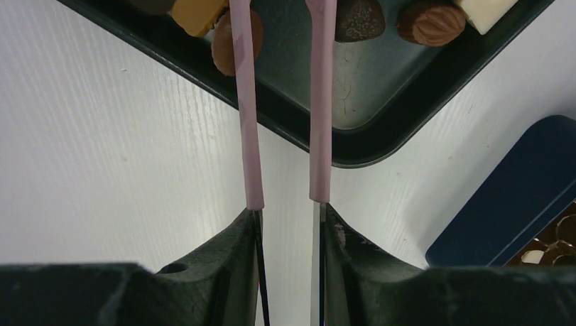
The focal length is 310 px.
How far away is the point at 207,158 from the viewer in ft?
0.71

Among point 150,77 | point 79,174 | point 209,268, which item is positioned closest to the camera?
point 209,268

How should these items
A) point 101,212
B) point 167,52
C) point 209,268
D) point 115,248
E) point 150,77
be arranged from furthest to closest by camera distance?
point 115,248 → point 101,212 → point 150,77 → point 167,52 → point 209,268

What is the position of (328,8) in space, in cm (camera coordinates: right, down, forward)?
(1.4, -5.3, 10.5)

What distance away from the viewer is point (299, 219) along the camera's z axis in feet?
0.86

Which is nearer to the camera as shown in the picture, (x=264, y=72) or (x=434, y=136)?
(x=264, y=72)

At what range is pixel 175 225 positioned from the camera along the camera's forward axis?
0.815 feet

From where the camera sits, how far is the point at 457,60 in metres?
0.18

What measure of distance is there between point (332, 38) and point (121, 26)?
10.1cm

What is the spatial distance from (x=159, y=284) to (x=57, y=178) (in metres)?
0.22

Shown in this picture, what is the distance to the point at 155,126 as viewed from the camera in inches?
7.81

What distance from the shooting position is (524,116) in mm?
232

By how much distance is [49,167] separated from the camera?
20.5 cm

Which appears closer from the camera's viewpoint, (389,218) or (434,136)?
(434,136)

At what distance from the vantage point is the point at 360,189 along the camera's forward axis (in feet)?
0.83

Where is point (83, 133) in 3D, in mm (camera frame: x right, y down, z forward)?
(-129, -19, 194)

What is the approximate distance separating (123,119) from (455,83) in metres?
0.20

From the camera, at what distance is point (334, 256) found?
86 mm

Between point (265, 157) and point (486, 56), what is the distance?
15.1 cm

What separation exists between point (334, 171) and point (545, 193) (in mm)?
153

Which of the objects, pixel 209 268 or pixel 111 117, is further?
pixel 111 117

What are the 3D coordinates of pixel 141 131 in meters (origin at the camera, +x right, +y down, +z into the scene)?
(-0.094, -0.020, 0.199)

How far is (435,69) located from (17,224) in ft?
1.03
